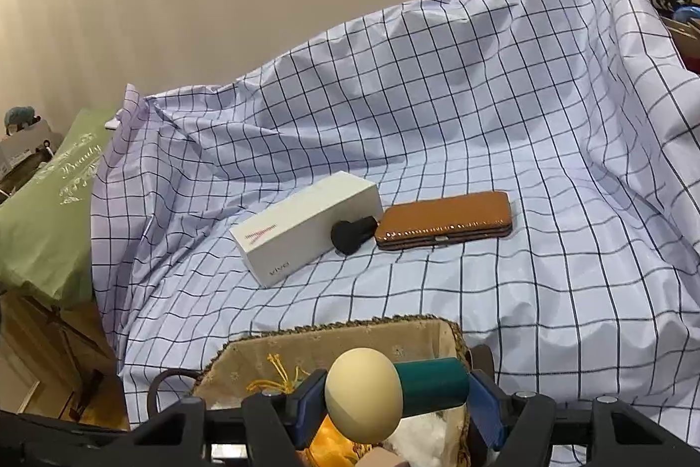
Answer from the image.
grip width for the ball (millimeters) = 26
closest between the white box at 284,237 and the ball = ball
